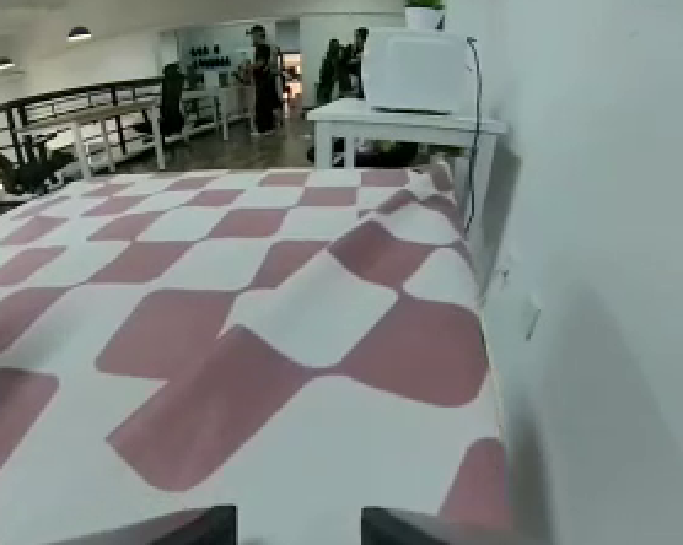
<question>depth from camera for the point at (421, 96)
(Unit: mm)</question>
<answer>1114 mm</answer>
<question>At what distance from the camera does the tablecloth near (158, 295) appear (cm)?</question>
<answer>22.5 cm</answer>
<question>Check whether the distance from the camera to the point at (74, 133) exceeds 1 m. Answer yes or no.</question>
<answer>yes</answer>
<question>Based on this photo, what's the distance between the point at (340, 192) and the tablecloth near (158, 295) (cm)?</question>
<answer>26.2 cm</answer>
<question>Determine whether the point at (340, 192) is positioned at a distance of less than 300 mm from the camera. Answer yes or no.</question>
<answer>no</answer>
